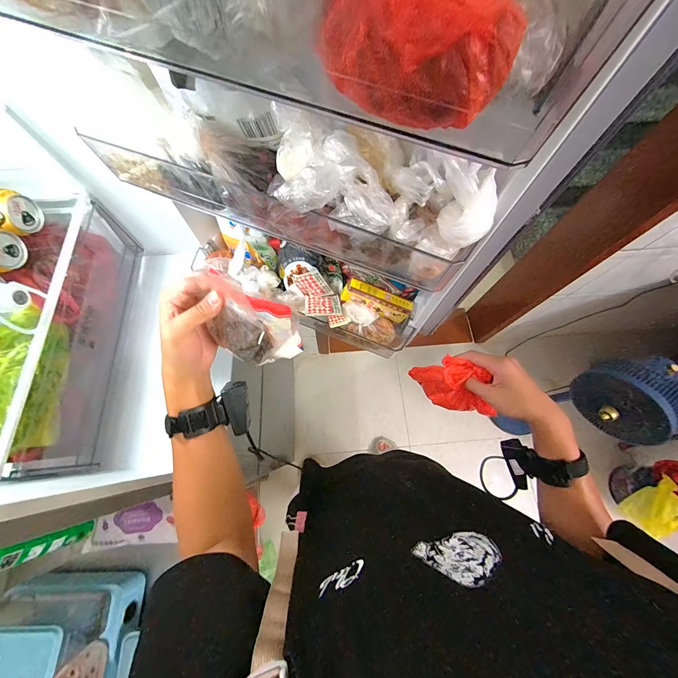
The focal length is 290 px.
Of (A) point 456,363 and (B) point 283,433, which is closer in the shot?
(A) point 456,363

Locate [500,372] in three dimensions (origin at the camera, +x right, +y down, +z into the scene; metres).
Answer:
(0.249, 0.052, 0.447)

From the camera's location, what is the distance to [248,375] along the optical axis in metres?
1.525

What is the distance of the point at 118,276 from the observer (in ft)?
2.057

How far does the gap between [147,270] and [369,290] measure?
1.795 feet

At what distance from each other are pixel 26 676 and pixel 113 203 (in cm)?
86.2

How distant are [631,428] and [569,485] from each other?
92.0cm

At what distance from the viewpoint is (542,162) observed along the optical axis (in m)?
0.208

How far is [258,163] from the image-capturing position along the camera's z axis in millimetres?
297

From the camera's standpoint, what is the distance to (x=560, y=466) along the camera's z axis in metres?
0.409

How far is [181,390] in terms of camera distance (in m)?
0.362

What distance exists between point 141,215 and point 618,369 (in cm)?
142.1

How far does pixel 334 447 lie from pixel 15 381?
4.819 feet

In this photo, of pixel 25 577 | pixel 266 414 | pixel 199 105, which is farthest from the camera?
pixel 266 414

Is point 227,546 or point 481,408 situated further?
point 481,408

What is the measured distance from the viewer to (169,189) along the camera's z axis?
13.04 inches

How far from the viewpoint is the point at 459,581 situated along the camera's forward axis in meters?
0.228

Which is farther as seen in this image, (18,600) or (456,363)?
(18,600)

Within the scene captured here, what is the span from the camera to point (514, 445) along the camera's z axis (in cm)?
45.9

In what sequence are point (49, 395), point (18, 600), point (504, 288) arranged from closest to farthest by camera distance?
point (49, 395) < point (18, 600) < point (504, 288)

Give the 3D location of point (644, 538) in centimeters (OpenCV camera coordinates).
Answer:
(35.8, 23.4, 34.0)

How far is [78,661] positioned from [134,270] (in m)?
0.859

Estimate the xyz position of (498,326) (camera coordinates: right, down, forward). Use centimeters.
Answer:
(116.0, -8.8, 210.5)
